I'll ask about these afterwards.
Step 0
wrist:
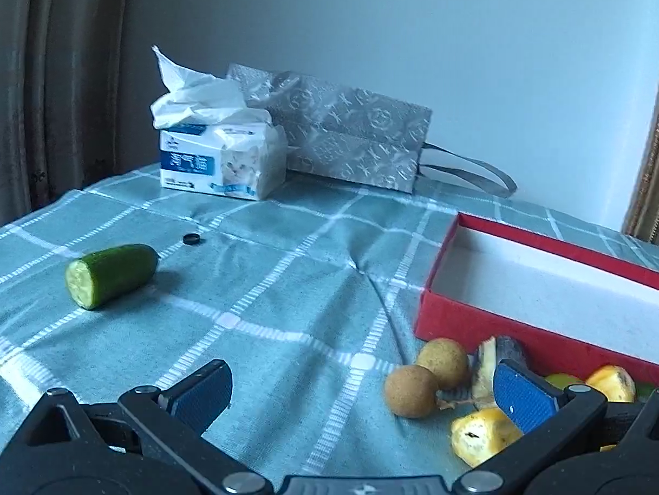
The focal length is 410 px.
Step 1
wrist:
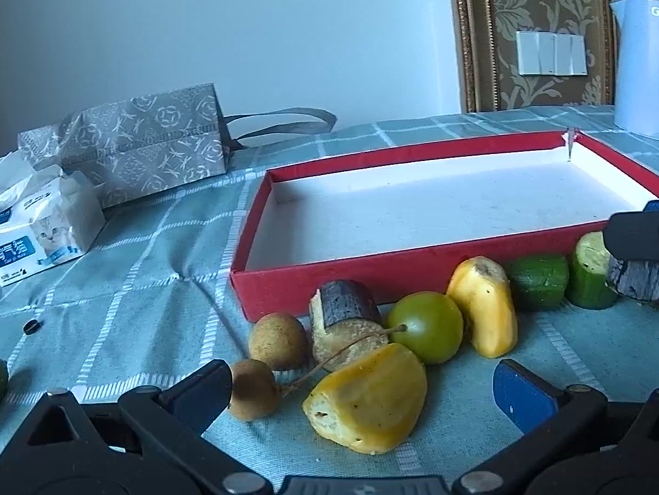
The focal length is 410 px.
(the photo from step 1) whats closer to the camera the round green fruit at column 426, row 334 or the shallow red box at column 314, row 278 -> When the round green fruit at column 426, row 334 and the shallow red box at column 314, row 278 are compared by distance to the camera, the closer is the round green fruit.
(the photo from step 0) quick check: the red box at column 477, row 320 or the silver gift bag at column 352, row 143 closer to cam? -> Of the silver gift bag at column 352, row 143 and the red box at column 477, row 320, the one nearer the lens is the red box.
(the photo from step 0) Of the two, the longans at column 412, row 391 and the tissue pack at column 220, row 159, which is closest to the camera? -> The nearer to the camera, of the longans at column 412, row 391 and the tissue pack at column 220, row 159, is the longans.
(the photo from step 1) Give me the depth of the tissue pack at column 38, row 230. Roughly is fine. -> The depth of the tissue pack at column 38, row 230 is 31 centimeters.
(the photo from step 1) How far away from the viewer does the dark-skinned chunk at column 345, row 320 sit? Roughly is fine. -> The dark-skinned chunk at column 345, row 320 lies at roughly 17 centimeters from the camera.
